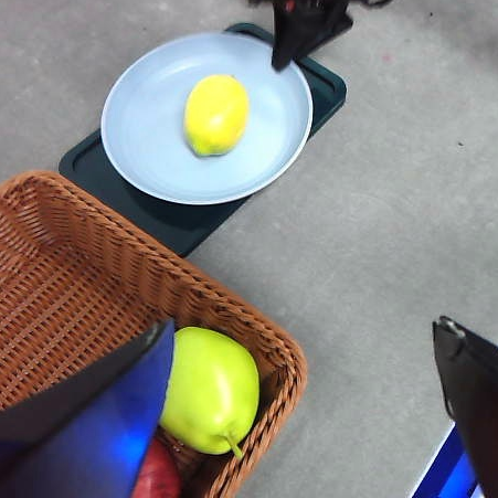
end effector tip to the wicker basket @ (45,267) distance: 37 centimeters
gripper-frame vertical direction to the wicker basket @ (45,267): down
